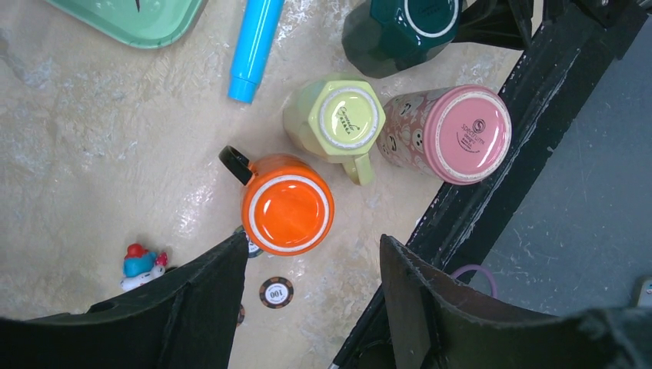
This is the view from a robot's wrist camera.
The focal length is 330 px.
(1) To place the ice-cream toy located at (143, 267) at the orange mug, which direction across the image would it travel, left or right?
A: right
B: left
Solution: A
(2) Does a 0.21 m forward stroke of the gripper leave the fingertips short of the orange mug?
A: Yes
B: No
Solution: B
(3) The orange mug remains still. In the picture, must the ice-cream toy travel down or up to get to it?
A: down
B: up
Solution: B
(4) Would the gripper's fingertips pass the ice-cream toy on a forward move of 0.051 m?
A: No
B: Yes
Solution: A
